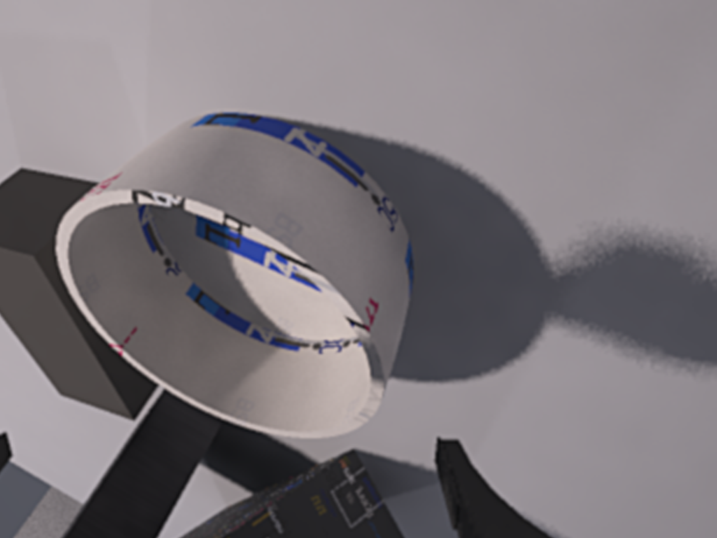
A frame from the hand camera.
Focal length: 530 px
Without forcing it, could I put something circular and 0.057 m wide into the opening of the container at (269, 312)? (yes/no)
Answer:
yes
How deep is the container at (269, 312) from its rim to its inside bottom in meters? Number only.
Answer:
0.033
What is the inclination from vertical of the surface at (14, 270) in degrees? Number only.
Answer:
90
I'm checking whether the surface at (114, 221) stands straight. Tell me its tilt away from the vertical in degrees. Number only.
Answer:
3
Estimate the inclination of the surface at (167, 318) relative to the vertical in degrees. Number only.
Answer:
3
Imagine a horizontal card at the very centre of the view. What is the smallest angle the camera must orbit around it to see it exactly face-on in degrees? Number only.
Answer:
48
